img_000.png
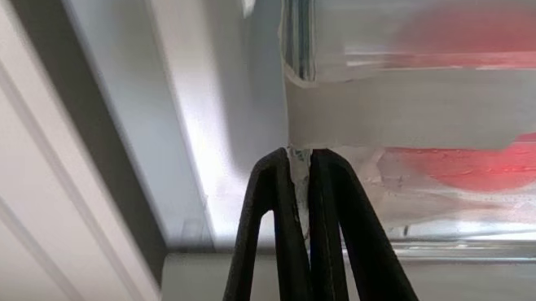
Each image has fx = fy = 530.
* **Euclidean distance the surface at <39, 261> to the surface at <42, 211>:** 0.06 metres.
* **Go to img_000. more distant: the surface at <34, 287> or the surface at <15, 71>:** The surface at <34, 287>.
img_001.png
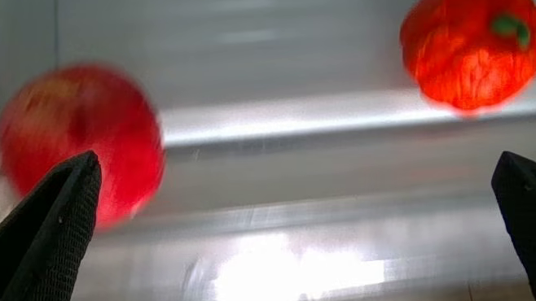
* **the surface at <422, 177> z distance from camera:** 0.39 metres.
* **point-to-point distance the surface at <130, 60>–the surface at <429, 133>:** 0.22 metres.
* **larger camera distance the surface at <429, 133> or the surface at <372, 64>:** The surface at <429, 133>.
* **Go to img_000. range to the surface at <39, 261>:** 0.35 metres.
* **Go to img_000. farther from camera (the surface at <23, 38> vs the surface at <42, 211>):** The surface at <42, 211>.
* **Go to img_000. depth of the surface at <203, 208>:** 0.27 metres.
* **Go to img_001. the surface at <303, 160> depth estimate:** 0.39 metres.
